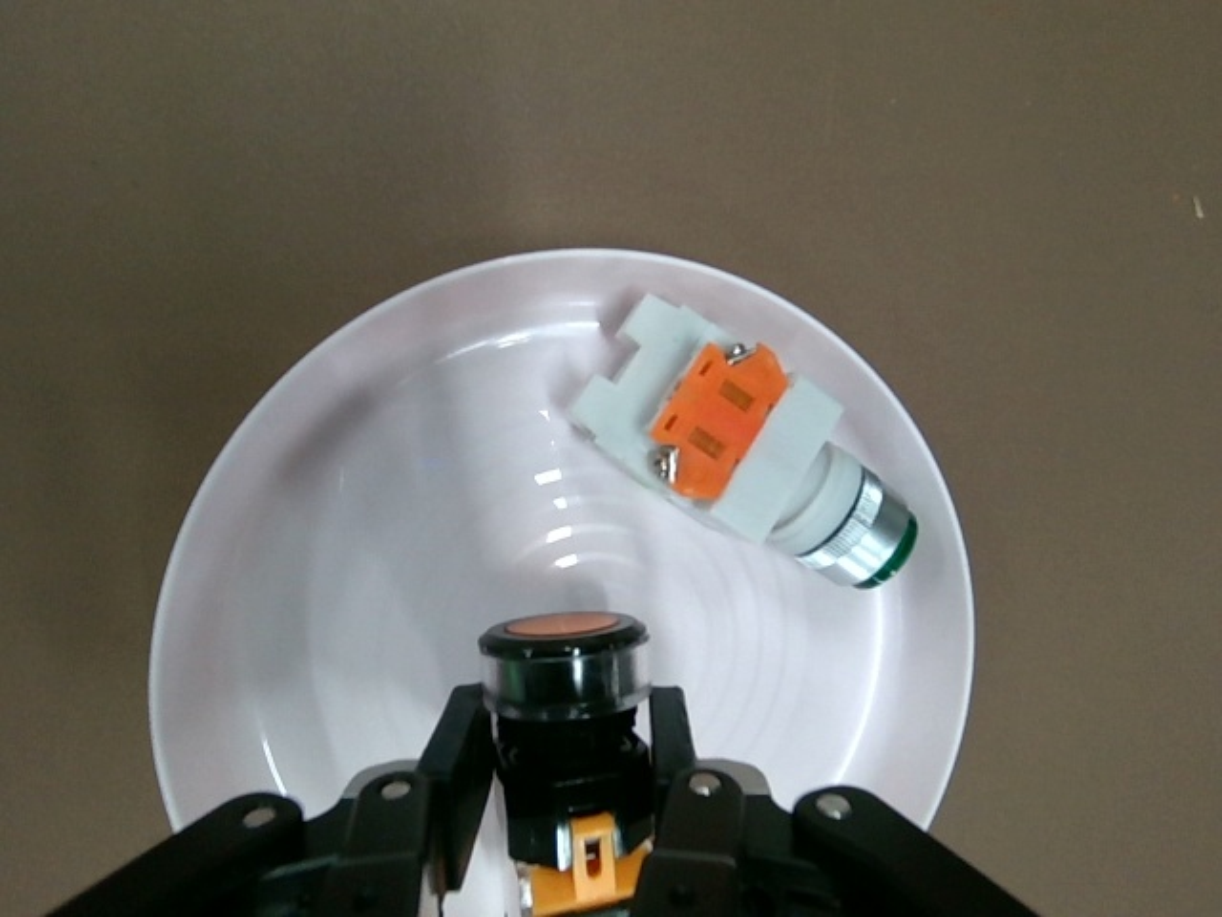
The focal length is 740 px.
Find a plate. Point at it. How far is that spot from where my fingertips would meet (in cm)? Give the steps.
Where the fingertips would meet: at (566, 730), depth ≈ 16.4 cm
Plate: at (409, 497), depth ≈ 16.7 cm
Forward = object depth − fingertip depth = 16.7 − 16.4 = 0.3 cm
Right of the fingertips ≈ -3.6 cm
Down from the fingertips ≈ -5.2 cm
Distance = √(forward² + right² + down²) = √(0.3² + (-3.6)² + (-5.2)²) = 6.3 cm
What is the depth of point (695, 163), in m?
0.182
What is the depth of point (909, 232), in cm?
19.5
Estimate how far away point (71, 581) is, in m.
0.155
